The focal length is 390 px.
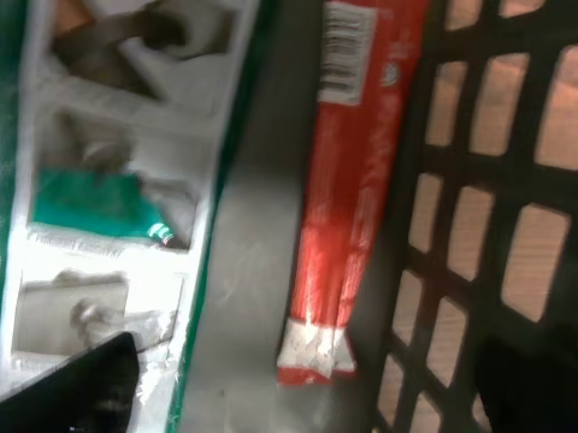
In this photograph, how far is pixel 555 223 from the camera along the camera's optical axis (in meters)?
0.21

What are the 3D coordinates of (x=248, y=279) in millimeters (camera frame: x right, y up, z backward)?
(-18, -28, -176)

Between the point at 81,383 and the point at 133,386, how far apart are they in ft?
0.08

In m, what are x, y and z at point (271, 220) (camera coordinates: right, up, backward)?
(-0.007, -0.002, -0.171)

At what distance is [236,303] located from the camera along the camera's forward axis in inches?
7.03

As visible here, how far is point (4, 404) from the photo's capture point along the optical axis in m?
0.06

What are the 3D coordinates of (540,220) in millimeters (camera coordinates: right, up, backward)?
(137, -2, -206)

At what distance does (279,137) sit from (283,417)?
0.465 ft

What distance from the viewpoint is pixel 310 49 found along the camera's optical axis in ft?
0.50

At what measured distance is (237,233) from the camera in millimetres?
169

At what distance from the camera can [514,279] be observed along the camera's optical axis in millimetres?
214

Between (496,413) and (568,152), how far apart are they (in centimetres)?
17.2

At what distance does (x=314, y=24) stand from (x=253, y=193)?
71 millimetres

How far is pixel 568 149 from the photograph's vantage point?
197mm

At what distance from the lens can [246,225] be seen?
0.17 meters

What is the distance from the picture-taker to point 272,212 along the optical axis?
0.557 ft

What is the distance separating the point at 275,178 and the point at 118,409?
0.10 meters
